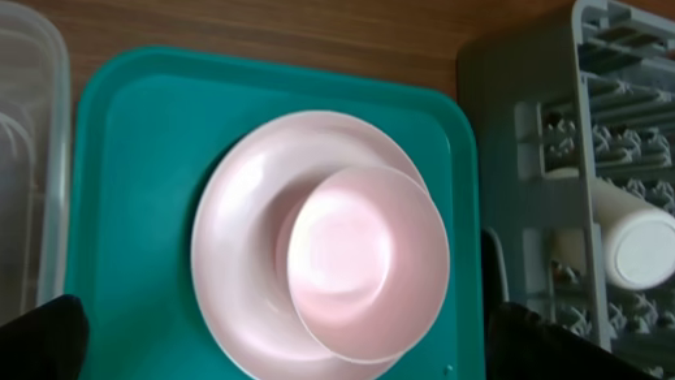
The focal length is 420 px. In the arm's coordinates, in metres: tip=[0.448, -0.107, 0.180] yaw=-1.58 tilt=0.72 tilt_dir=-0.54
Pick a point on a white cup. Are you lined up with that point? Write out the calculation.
White cup: pixel (643, 233)
Going straight down, the gripper lands at: (169, 265)
Error right in the image ≈ 0.280 m
Error up in the image ≈ 0.022 m
Image right, in the arm's axes = (cos(yaw), sin(yaw)) = (cos(-1.58), sin(-1.58)) = (-0.009, -1.000)
Image up, in the arm's axes = (-sin(yaw), cos(yaw)) = (1.000, -0.009)
Move = error right × image right + error up × image up = 0.280 × (-0.009, -1.000) + 0.022 × (1.000, -0.009) = (0.019, -0.280) m
New position = tip + move = (0.448, -0.107) + (0.019, -0.280) = (0.467, -0.387) m
Distance to move = √(0.019² + (-0.280)²) = 0.281 m
Lined up (within 0.02 m)? 0.281 ≥ 0.02, so no
